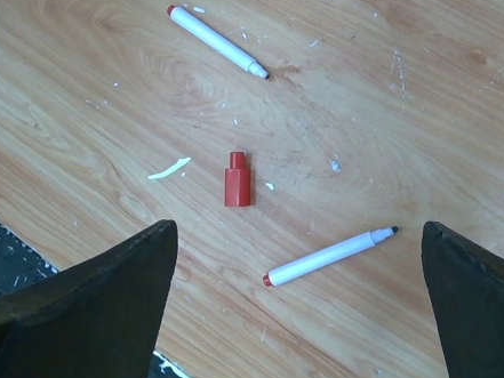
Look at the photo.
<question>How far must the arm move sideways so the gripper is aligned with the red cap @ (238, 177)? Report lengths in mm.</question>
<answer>left: 32 millimeters</answer>
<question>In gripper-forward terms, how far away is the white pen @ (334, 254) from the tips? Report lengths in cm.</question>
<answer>4.9 centimeters</answer>
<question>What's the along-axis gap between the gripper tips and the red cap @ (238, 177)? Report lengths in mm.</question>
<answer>92 millimeters</answer>
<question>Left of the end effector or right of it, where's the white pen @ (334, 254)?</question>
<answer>right</answer>
